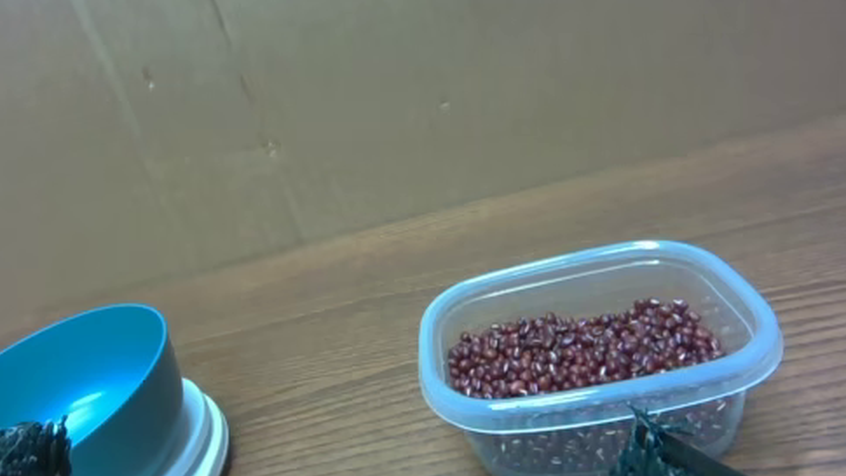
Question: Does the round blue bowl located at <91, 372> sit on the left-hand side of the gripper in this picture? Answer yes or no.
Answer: yes

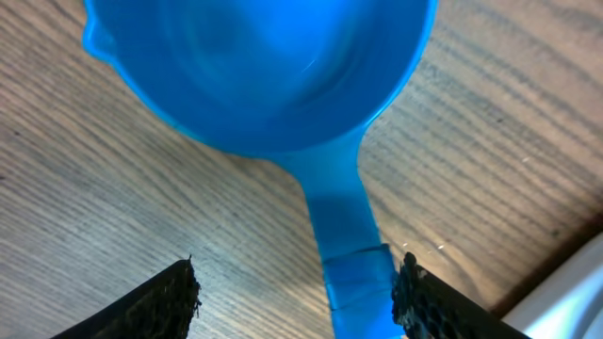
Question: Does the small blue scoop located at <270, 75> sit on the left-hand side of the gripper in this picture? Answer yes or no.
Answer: yes

